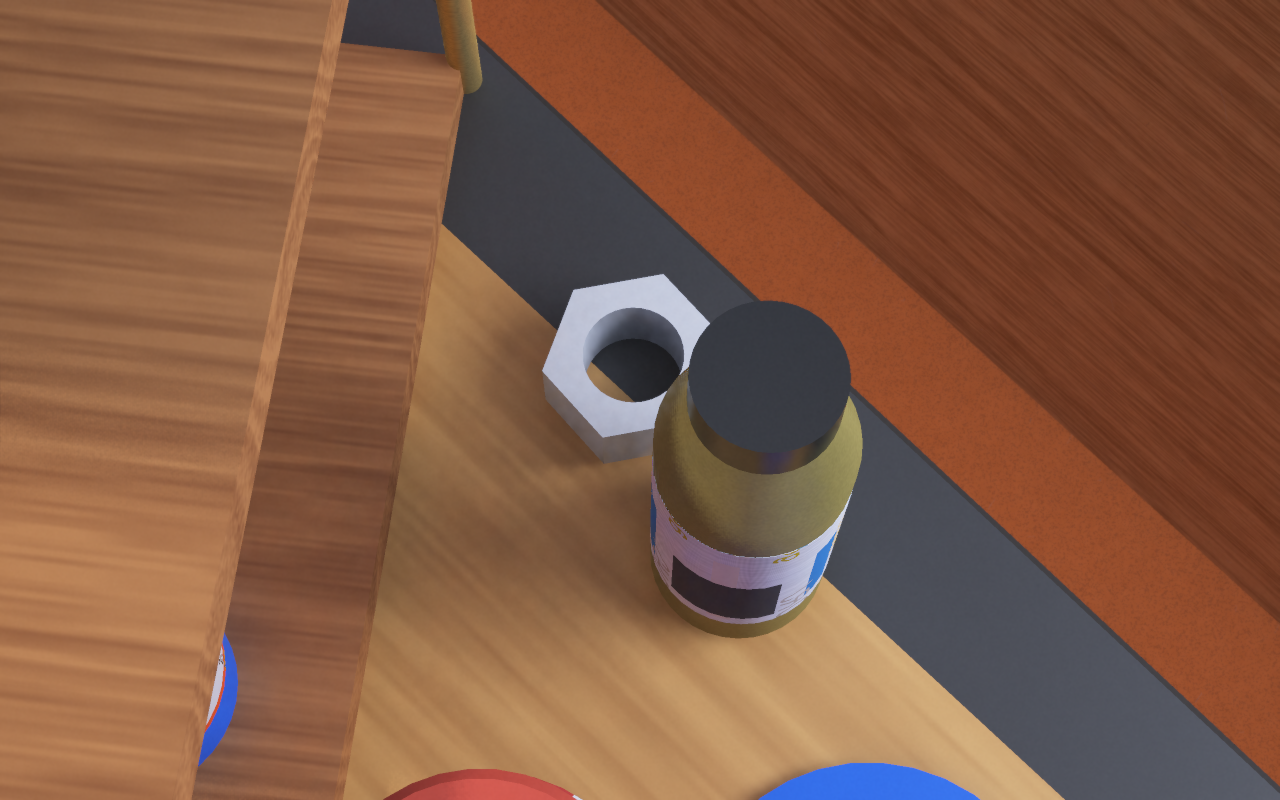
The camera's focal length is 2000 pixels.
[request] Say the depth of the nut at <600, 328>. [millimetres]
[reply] 487
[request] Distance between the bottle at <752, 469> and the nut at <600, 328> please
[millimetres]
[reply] 122
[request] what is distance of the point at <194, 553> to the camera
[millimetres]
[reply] 318
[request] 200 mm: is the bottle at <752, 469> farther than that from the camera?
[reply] Yes
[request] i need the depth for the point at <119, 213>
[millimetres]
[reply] 338
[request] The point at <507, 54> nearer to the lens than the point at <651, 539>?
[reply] No
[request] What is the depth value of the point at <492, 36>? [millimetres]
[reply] 1445
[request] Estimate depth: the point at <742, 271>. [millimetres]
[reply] 1383
